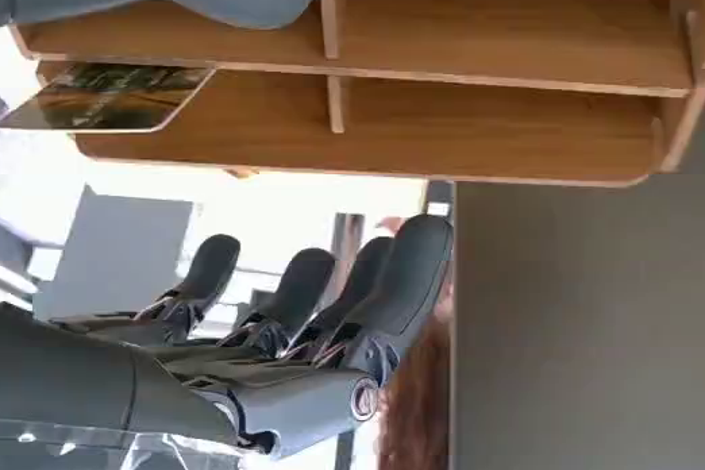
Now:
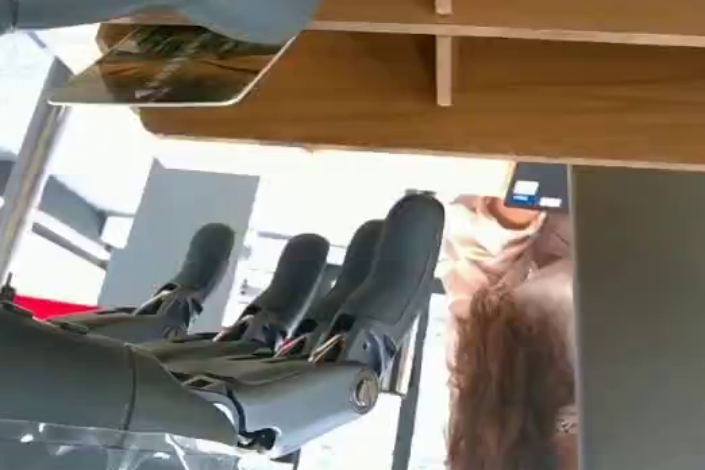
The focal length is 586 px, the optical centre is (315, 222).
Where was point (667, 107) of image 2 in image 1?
[513, 134]
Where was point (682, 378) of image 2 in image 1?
[533, 354]
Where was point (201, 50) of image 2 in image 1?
[132, 85]
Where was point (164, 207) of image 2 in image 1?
[97, 236]
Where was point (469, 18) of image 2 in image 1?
[352, 62]
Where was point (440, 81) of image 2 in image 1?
[333, 113]
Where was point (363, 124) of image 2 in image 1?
[271, 149]
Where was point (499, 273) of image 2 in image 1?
hidden
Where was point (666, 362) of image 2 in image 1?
[521, 342]
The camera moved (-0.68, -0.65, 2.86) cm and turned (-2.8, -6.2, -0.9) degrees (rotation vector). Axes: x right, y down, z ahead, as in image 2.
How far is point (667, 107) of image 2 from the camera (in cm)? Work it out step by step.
Match in image 1: (513, 134)
Lens distortion: small
Corrected for the turn = (513, 134) rotated by (2.8, 6.2, 0.9) degrees = (590, 104)
Shift in x = 590 - 667 = -77 px
Pixels from centre = 590 - 315 = 275 px
Depth = (focal length × move right - pixels from centre × move ahead) / shift = (586 × (-0.68) - 275 × 2.86) / (-77) = (-398.48 - 786.5) / (-77) = -1184.98 / (-77) = 15.4 cm
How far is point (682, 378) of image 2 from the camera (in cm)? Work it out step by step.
Match in image 1: (533, 354)
Lens distortion: small
Corrected for the turn = (533, 354) rotated by (2.8, 6.2, 0.9) degrees = (604, 334)
Shift in x = 604 - 682 = -78 px
Pixels from centre = 604 - 315 = 289 px
Depth = (focal length × move right - pixels from centre × move ahead) / shift = (586 × (-0.68) - 289 × 2.86) / (-78) = (-398.48 - 826.54) / (-78) = -1225.02 / (-78) = 15.7 cm
